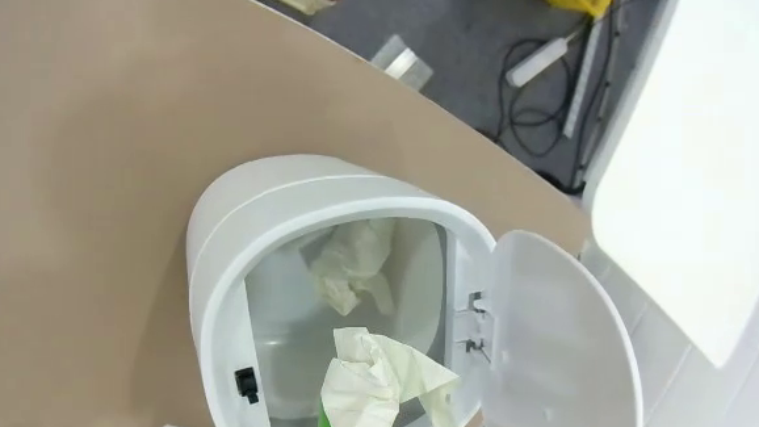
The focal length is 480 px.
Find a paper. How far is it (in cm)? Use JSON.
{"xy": [349, 260], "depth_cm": 29.8}
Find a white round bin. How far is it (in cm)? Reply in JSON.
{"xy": [263, 287], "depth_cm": 29.8}
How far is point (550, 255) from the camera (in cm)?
14.0
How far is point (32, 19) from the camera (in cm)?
18.9
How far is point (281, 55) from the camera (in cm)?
25.6
